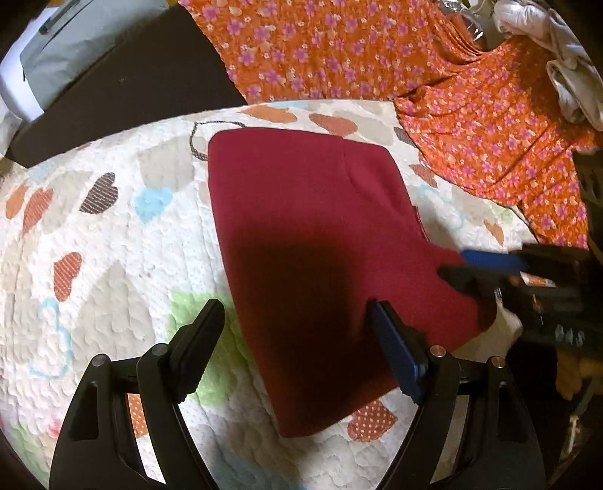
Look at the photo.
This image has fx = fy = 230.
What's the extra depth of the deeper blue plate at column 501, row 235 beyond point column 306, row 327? not found
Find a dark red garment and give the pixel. column 312, row 241
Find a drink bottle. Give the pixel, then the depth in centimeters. not found
